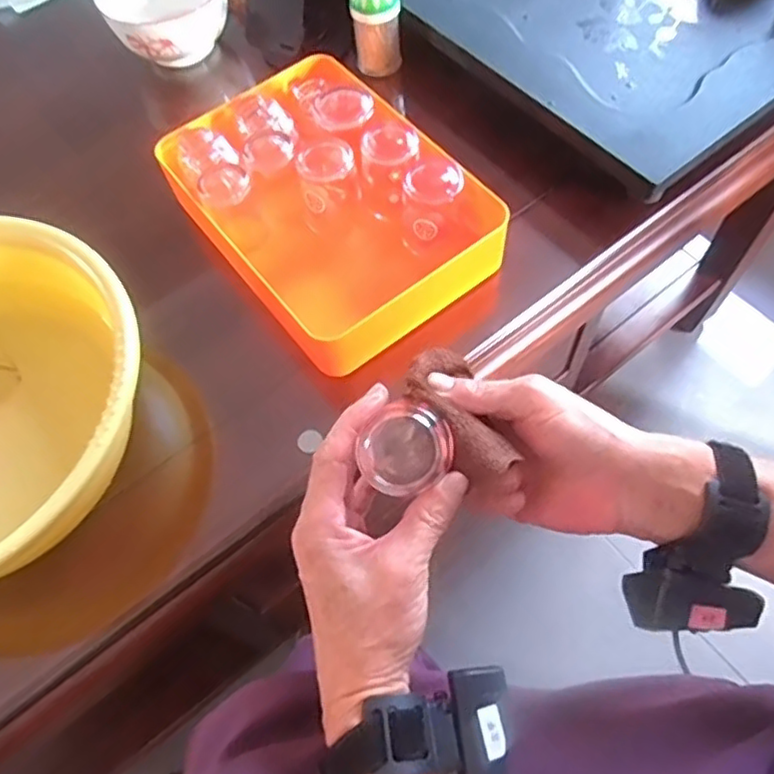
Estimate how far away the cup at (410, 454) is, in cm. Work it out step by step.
Edge pixels: (404, 397), (404, 498)
Actual span: about 5.7 cm
Span in the image = 498 - 397 = 101 px
Focal length: about 660 px
Distance from the camera = focal length * actual span / span in the image = 660 * 5.7 / 101 = 37.2 cm
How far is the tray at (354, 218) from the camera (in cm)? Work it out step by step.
Edge pixels: (244, 91), (434, 316)
Actual span: about 26.2 cm
Span in the image = sqrt((434 - 244)^2 + (316 - 91)^2) = 294 px
Distance from the camera = focal length * actual span / span in the image = 660 * 26.2 / 294 = 58.8 cm
